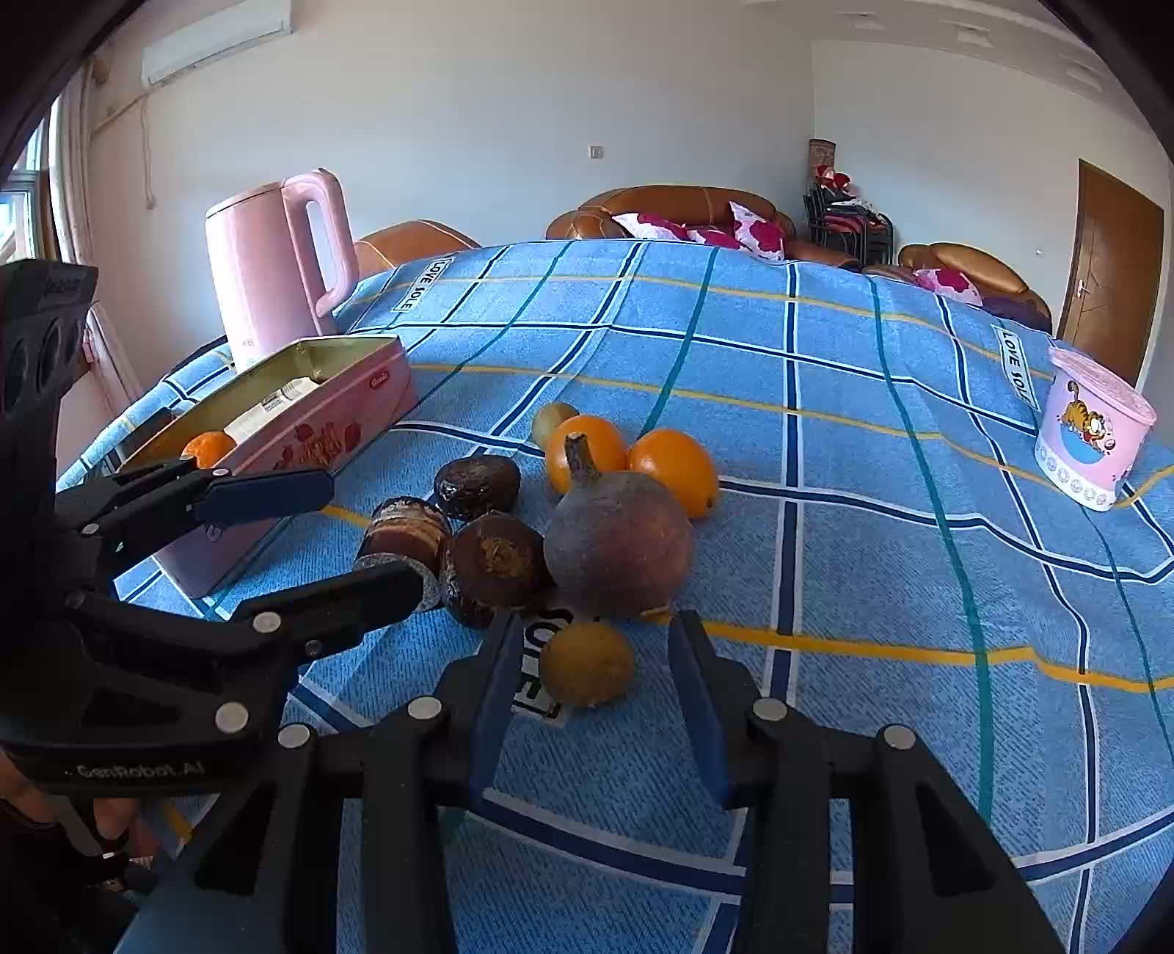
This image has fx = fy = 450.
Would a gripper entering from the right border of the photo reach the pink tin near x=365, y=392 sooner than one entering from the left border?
no
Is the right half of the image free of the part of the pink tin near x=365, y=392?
yes
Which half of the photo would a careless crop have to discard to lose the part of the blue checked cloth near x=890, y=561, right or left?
right
